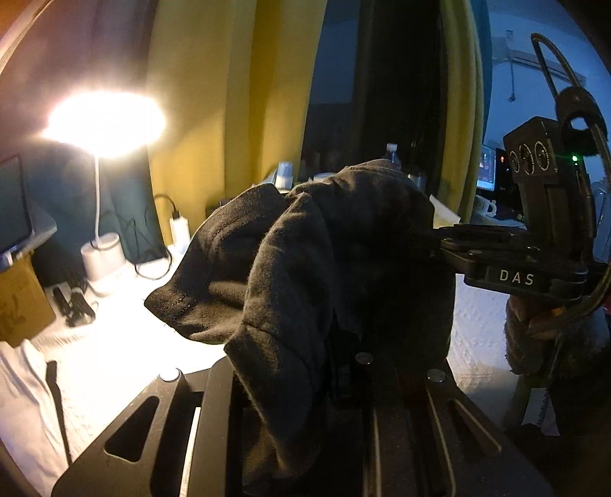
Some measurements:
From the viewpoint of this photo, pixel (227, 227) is 0.112 m away.
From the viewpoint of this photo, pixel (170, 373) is 0.067 m away.
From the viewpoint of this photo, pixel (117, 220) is 0.344 m away.
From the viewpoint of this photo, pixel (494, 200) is 0.889 m away.
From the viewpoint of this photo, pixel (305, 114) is 0.431 m away.
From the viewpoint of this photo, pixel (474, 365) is 0.235 m away.
